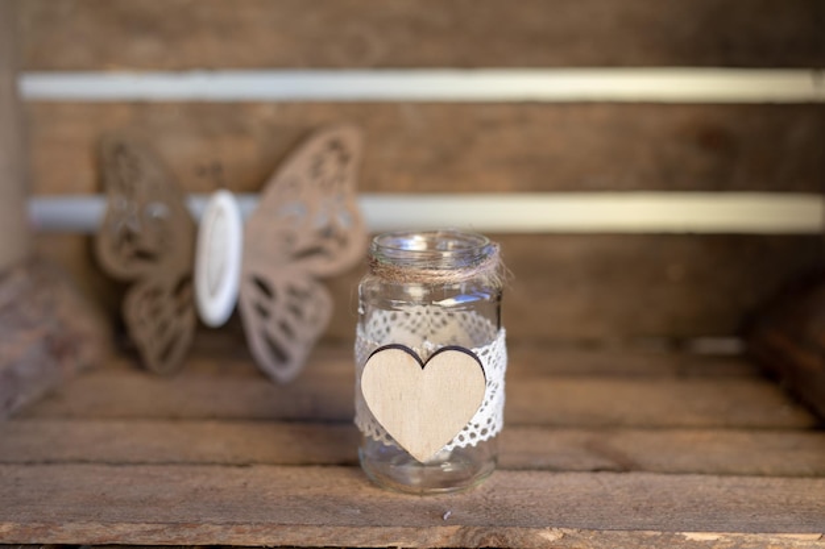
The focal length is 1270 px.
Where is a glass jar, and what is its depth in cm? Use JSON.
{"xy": [427, 323], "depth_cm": 57.0}
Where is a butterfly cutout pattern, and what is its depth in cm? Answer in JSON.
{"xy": [270, 250], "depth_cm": 65.3}
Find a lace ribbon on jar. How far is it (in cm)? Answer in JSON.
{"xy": [421, 342], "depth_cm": 56.2}
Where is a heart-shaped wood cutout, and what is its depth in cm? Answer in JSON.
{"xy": [423, 395], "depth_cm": 50.6}
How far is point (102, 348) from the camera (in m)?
0.67
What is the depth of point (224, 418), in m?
0.59
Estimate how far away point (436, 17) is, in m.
0.68
